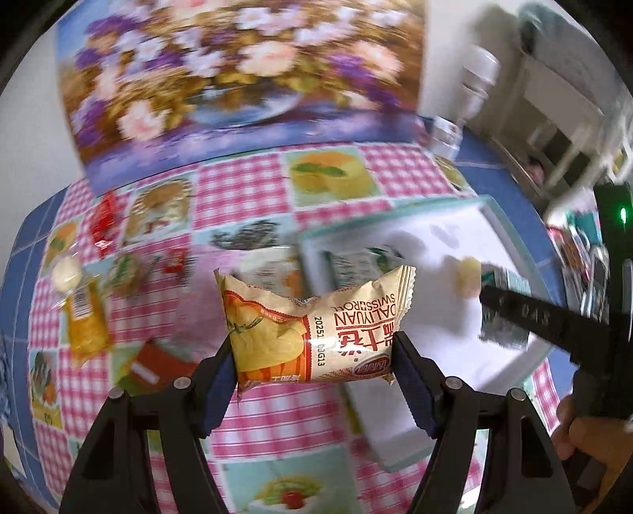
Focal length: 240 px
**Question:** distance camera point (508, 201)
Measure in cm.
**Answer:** 31.9

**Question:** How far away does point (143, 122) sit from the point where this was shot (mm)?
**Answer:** 238

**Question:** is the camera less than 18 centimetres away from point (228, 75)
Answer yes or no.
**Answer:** no

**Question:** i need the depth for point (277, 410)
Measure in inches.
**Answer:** 7.2

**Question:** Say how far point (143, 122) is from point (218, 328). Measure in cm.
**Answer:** 32.1

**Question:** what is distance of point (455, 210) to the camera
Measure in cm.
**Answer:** 28.3

